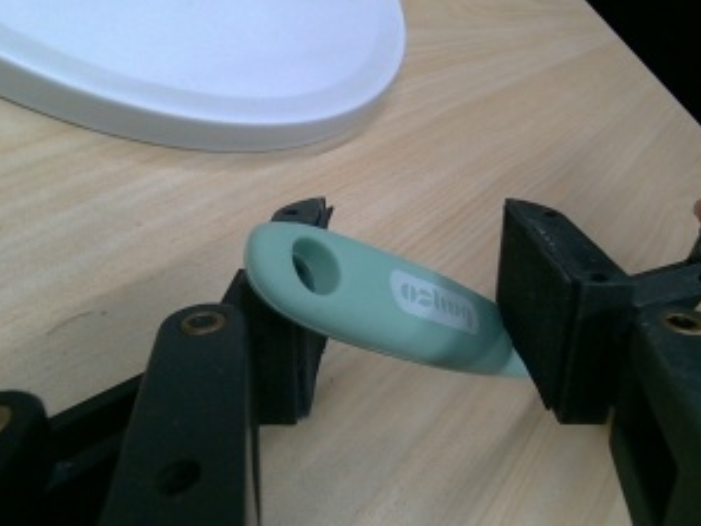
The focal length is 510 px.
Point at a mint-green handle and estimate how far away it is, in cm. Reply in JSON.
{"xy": [352, 293], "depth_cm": 8.3}
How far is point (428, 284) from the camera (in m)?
0.095
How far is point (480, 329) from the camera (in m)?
0.101
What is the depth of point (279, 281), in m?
0.078
